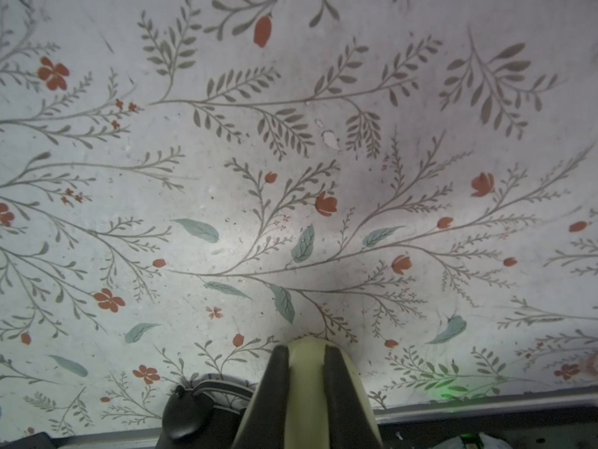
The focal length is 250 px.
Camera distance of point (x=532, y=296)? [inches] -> 5.9
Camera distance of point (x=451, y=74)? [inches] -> 4.4
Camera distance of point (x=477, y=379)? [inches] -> 6.9
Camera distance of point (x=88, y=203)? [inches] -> 5.8
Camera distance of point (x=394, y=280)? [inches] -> 5.9
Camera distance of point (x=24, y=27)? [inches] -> 4.6
